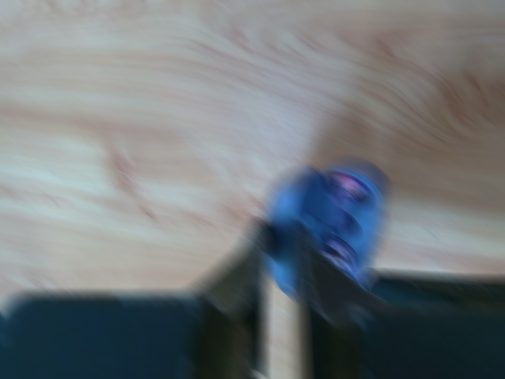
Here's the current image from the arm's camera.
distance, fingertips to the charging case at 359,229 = 33 millimeters
